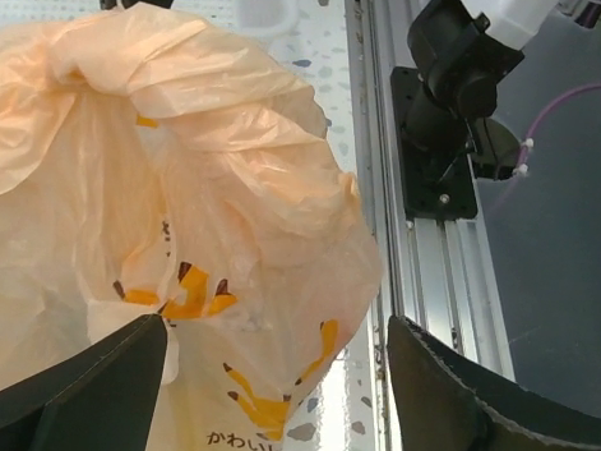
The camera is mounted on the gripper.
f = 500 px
Operator: I'm wondering how far the spot at <3, 111> is from the spot at <195, 70>. Answer in millimetres.
Robot: 68mm
Operator: I'm wondering how far the spot at <132, 295> is from the spot at <530, 206>. Answer in millimetres.
Robot: 429mm
Operator: I'm wondering how far the spot at <64, 17> is from the spot at <193, 258>. Answer in millimetres.
Robot: 497mm
Operator: If I'm looking through this camera, how far away is the spot at <64, 17>? Answer in millimetres.
Robot: 550mm
Operator: Let me know the depth of the spot at <195, 70>. Answer in millimetres.
Robot: 127mm
Operator: Compute the depth of the spot at <132, 295> in camera coordinates. Answer in millimetres.
Robot: 183mm
Operator: I need the depth offset of the spot at <530, 206> relative to the spot at <232, 305>, please. Answer in millimetres.
Robot: 317mm
